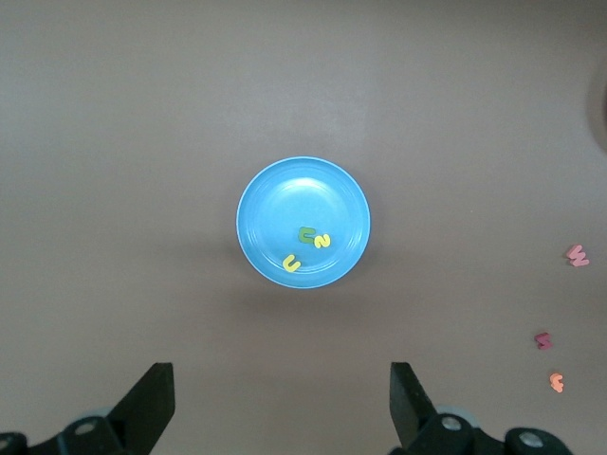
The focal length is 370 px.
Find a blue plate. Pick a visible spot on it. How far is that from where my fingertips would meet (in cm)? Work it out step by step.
Where the fingertips would meet: at (283, 370), depth: about 16.4 cm
Blue plate: at (302, 191), depth: about 55.6 cm
Forward = object depth - fingertip depth = 55.6 - 16.4 = 39.2 cm
Right of the fingertips: about 0.4 cm
Down from the fingertips: about -12.2 cm
Straight-line distance = sqrt(forward^2 + right^2 + down^2) = sqrt(39.2^2 + 0.4^2 + (-12.2)^2) = 41.1 cm
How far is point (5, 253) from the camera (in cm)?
57.5
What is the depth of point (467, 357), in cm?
60.7
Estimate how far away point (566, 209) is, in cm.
56.7
